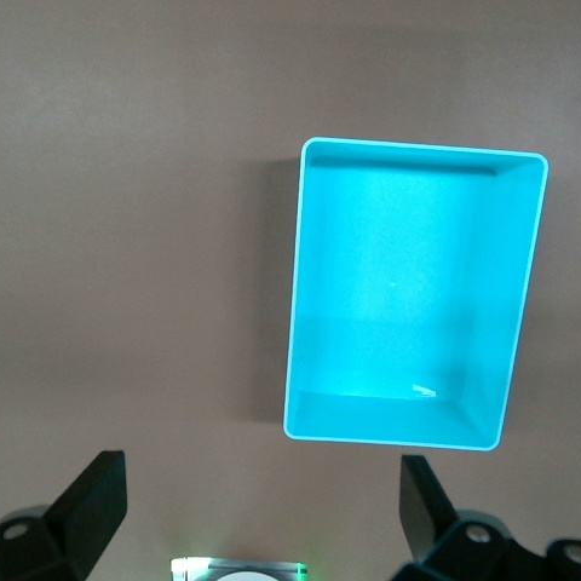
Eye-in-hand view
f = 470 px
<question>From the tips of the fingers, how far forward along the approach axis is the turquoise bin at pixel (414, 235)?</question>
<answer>Approx. 0.408 m.</answer>
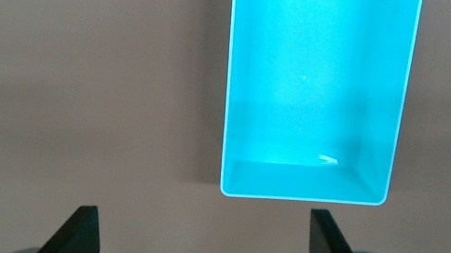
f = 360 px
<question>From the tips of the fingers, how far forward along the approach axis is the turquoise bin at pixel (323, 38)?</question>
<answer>Approx. 0.408 m.</answer>
